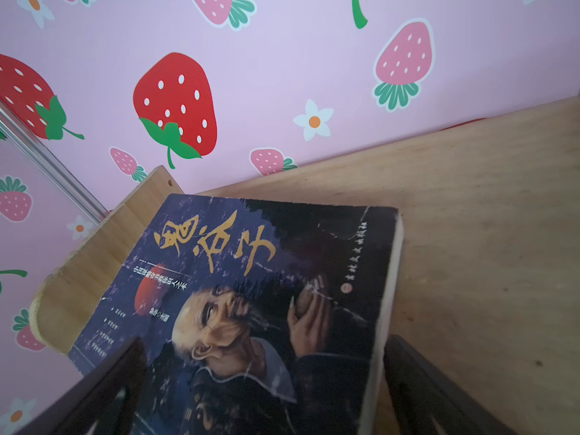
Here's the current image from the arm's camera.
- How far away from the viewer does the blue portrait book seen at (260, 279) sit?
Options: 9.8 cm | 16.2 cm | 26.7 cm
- 16.2 cm
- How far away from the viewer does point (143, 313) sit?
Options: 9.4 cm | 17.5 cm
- 17.5 cm
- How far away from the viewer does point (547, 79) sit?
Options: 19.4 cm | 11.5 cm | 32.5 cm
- 32.5 cm
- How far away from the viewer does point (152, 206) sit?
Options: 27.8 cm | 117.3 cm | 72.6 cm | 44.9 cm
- 27.8 cm
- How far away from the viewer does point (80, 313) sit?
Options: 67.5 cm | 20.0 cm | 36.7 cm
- 20.0 cm
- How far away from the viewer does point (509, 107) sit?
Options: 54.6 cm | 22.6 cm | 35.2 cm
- 35.2 cm
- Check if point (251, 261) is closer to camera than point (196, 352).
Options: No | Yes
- No
